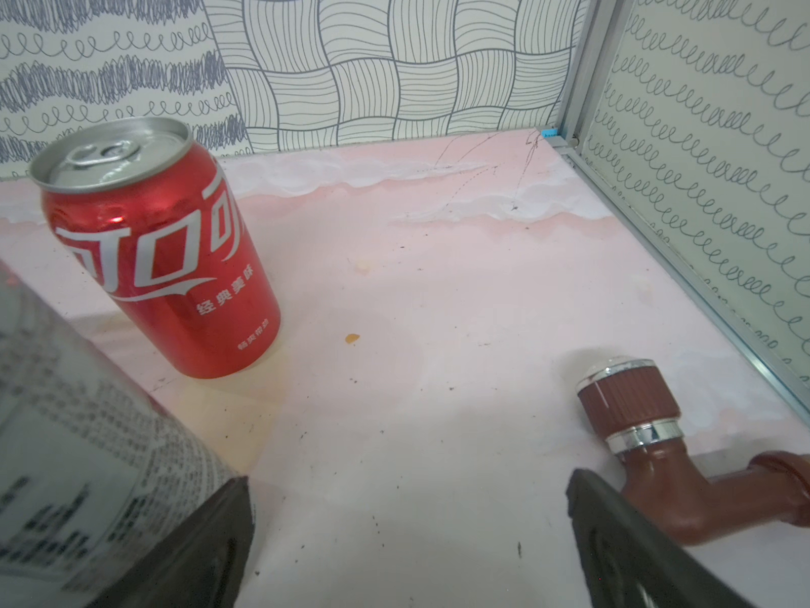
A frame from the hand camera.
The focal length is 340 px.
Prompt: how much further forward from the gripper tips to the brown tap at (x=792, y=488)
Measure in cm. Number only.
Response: 3.0

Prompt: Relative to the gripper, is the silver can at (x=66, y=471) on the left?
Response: yep

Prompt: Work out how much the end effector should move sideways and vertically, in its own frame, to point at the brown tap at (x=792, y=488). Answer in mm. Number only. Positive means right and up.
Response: [155, -38]

